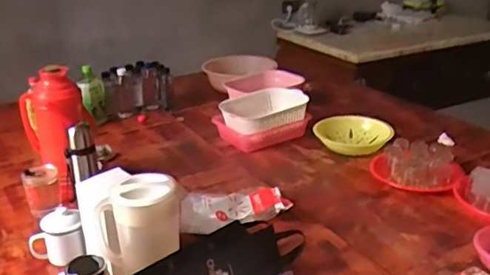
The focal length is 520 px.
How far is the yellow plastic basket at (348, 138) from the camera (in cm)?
179.7
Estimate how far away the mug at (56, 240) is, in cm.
114.5
